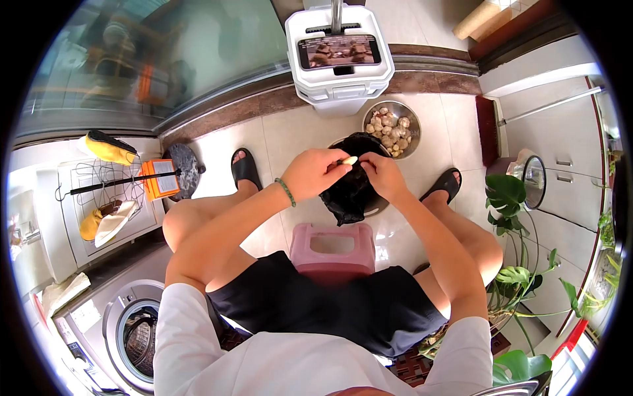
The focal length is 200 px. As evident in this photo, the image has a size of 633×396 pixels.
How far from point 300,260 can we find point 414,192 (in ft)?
1.68

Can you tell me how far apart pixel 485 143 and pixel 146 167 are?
158.5cm

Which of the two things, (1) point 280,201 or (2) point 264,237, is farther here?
(2) point 264,237

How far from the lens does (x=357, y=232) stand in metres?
0.77

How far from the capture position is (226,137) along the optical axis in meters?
0.81

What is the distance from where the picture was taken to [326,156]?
33.2 cm

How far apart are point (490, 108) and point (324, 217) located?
0.96 meters

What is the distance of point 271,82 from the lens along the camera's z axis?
2.377 ft

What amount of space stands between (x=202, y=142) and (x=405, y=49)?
41.18 inches

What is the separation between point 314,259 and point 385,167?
1.169 ft

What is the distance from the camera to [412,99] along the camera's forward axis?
2.322ft

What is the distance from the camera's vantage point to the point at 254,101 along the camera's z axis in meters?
0.75

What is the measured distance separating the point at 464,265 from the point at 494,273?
12.4 cm

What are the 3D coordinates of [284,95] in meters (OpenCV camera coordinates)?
(-0.144, -0.458, 0.747)

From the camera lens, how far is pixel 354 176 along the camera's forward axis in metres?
0.81

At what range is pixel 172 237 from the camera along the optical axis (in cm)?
32.0

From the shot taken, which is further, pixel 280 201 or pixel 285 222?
pixel 285 222

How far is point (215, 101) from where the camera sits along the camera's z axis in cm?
72.3

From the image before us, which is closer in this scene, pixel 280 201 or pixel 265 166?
pixel 280 201

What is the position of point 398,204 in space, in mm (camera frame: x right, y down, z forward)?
(159, -2, 384)

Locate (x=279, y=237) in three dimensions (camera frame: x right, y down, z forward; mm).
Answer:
(-174, 140, 882)
